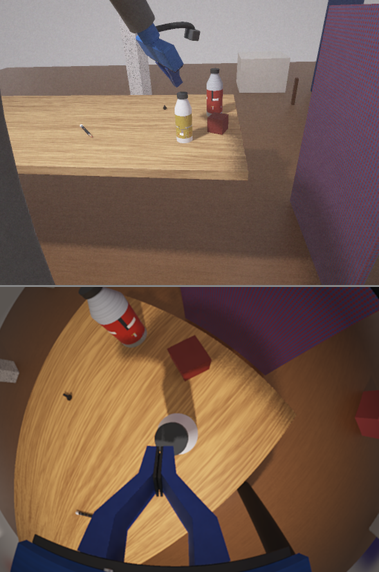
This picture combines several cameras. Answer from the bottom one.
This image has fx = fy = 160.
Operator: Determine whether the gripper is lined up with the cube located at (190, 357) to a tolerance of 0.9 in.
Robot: no
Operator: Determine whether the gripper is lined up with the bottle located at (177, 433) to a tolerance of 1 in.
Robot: yes
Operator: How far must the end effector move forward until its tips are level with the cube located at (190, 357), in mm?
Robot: Close to 161 mm.
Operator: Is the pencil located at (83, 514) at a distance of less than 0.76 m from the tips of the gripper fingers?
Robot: yes
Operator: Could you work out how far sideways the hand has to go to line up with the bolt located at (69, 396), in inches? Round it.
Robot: Looks like 9 in left.
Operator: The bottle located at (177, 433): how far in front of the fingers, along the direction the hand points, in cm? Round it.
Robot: The bottle located at (177, 433) is 3 cm ahead.
